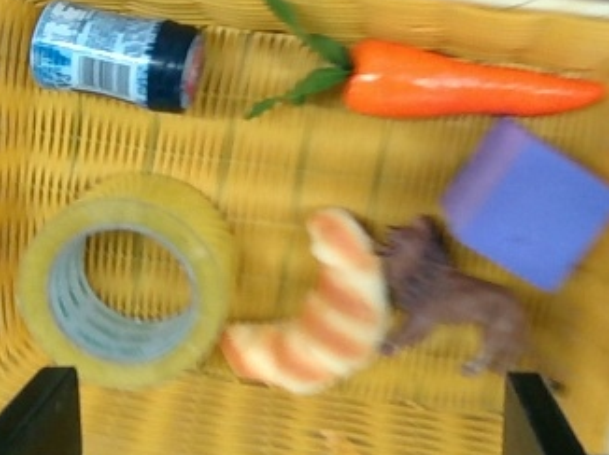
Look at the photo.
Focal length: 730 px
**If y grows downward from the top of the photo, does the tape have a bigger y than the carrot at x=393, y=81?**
Yes.

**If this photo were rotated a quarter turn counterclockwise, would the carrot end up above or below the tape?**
Above.

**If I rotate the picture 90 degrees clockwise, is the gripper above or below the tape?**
Below.

